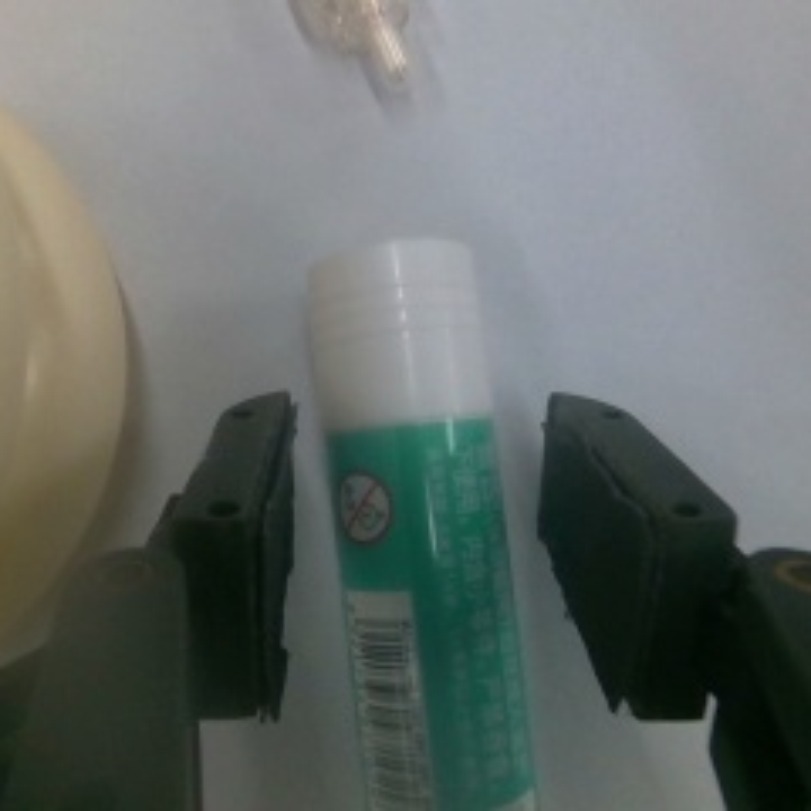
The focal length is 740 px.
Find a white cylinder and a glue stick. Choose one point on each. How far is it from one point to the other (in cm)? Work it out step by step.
White cylinder: pixel (397, 339), depth ≈ 9.8 cm
Glue stick: pixel (400, 383), depth ≈ 9.8 cm
Difference across the image ≈ 0.6 cm
Depth difference = 9.8 - 9.8 = 0.0 cm
Straight-line distance = √(difference across the image² + depth difference²) = √(0.6² + 0.0²) = 0.6 cm
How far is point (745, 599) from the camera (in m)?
0.065
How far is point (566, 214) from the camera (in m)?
0.124
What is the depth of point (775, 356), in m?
0.121
